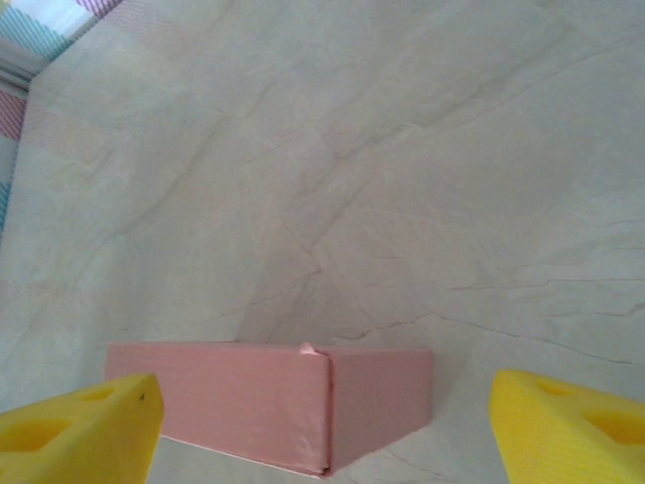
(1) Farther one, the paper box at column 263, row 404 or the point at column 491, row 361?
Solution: The point at column 491, row 361.
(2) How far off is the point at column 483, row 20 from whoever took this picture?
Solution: 242 millimeters.
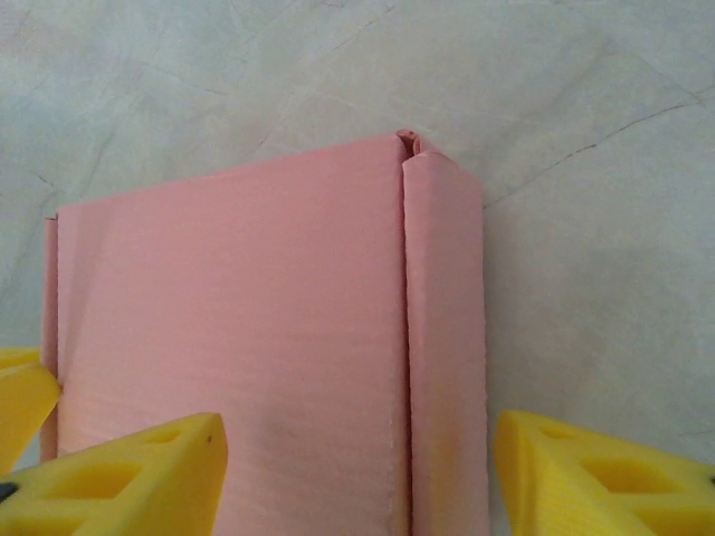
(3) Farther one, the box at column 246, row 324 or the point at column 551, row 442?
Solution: The box at column 246, row 324.
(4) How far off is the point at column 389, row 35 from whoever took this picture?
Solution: 143 millimeters.
